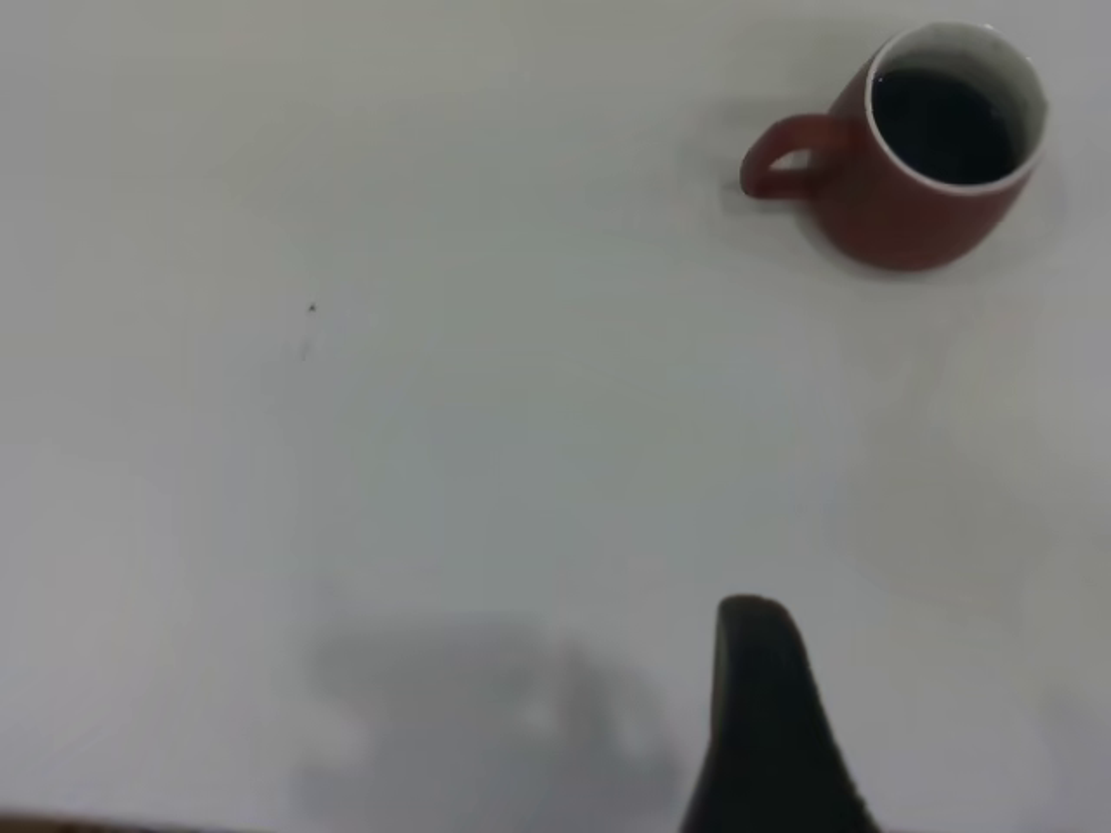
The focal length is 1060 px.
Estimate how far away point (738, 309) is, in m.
0.522
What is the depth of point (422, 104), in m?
0.550
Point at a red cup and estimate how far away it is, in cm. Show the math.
Location: (893, 217)
Edge pixels: (853, 79), (973, 245)
Apparent size = sqrt((973 - 853)**2 + (245 - 79)**2) = 205 px
True size ~ 9.2 cm
Distance from the camera = focal length * true size / apparent size = 1060 * 9.2 / 205 = 47.6 cm
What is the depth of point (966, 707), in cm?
47.7
